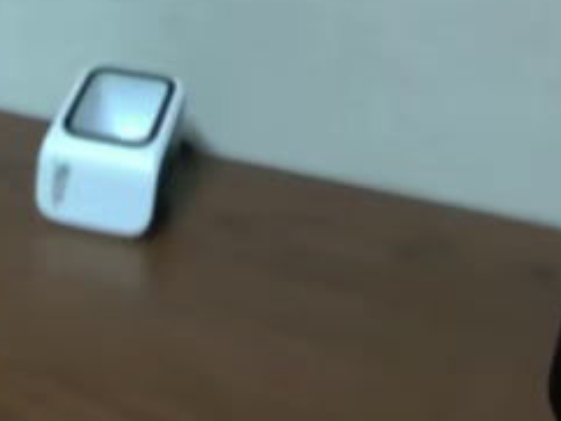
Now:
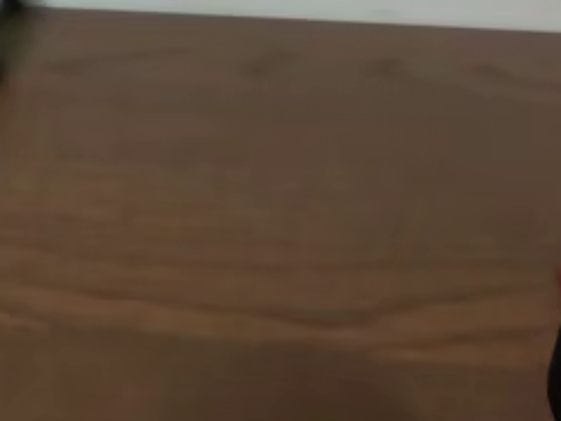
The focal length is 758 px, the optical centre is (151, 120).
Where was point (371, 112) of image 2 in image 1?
[525, 320]
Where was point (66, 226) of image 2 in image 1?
[217, 387]
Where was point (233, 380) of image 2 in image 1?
out of view
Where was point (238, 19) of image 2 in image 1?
[397, 195]
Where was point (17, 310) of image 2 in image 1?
out of view
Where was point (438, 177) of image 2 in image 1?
out of view
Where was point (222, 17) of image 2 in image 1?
[381, 190]
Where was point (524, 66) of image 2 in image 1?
out of view
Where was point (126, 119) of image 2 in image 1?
[281, 285]
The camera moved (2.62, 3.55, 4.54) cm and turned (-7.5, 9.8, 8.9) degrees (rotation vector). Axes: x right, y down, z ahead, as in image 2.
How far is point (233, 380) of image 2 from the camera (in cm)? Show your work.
Match in image 1: out of view, so can't triangulate
Depth ~ 30.5 cm
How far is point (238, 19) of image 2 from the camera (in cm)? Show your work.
Match in image 1: (397, 195)
Lens distortion: small
With the camera's turn undone = (397, 195) rotated by (7.5, -9.8, -8.9) degrees = (261, 67)
Disparity in y = 67 - 19 = 48 px
Pixels from centre = 67 - 120 = -53 px
Depth = (focal length * move down - pixels from centre * move ahead) / disparity = (758 * 3.55 - (-53) * 4.54) / 48 = (2690.9 - (-240.62)) / 48 = 2931.52 / 48 = 61.1 cm
